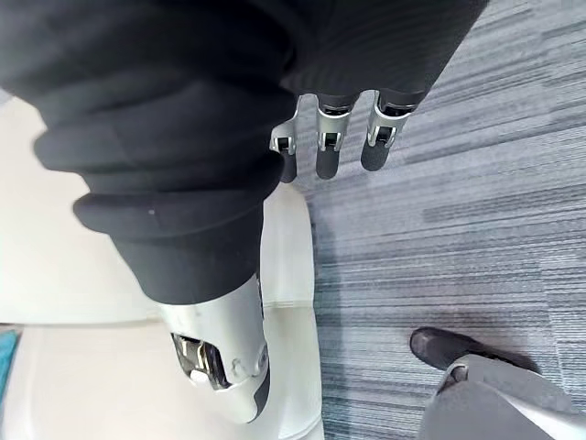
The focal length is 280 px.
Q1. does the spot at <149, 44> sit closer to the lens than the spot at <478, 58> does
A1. Yes

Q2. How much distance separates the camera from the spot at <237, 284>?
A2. 7.1 centimeters

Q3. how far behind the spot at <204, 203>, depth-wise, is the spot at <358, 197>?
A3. 57.2 centimeters

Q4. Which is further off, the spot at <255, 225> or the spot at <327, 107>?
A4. The spot at <327, 107>

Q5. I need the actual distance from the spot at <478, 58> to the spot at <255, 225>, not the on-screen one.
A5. 72.3 centimeters

